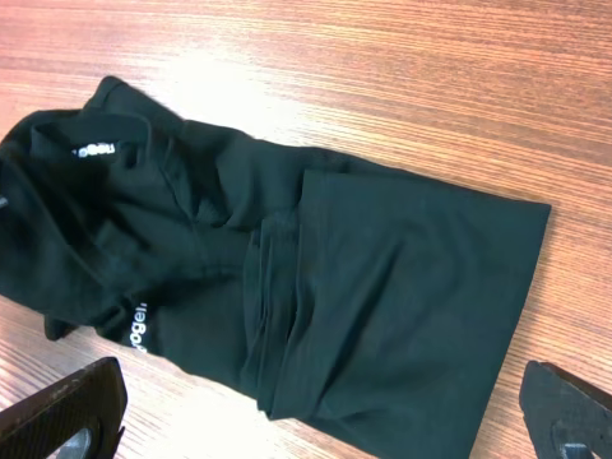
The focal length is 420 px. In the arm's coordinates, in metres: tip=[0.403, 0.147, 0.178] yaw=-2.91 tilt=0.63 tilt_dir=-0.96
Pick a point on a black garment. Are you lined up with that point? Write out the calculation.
Black garment: pixel (314, 273)
Where the gripper would land if lowered vertically: (404, 324)
Offset right in the image ≈ -0.064 m
Offset up in the image ≈ 0.034 m
Image right, in the arm's axes = (cos(yaw), sin(yaw)) = (cos(-2.91), sin(-2.91)) = (-0.973, -0.230)
Image up, in the arm's axes = (-sin(yaw), cos(yaw)) = (0.230, -0.973)
Move = offset right × image right + offset up × image up = -0.064 × (-0.973, -0.230) + 0.034 × (0.230, -0.973) = (0.070, -0.018) m
Target = tip + move = (0.403, 0.147) + (0.070, -0.018) = (0.473, 0.129) m
Distance to move = √(0.070² + (-0.018)²) = 0.072 m
Lined up (within 0.02 m)? 0.072 ≥ 0.02, so no
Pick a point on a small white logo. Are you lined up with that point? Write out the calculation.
Small white logo: pixel (138, 325)
Where the gripper would land if lowered vertically: (404, 324)
Offset right in the image ≈ -0.205 m
Offset up in the image ≈ -0.008 m
Image right, in the arm's axes = (cos(yaw), sin(yaw)) = (cos(-2.91), sin(-2.91)) = (-0.973, -0.230)
Image up, in the arm's axes = (-sin(yaw), cos(yaw)) = (0.230, -0.973)
Move = offset right × image right + offset up × image up = -0.205 × (-0.973, -0.230) + (-0.008) × (0.230, -0.973) = (0.198, 0.055) m
Target = tip + move = (0.403, 0.147) + (0.198, 0.055) = (0.601, 0.202) m
Distance to move = √(0.198² + 0.055²) = 0.205 m
Lined up (within 0.02 m)? 0.205 ≥ 0.02, so no
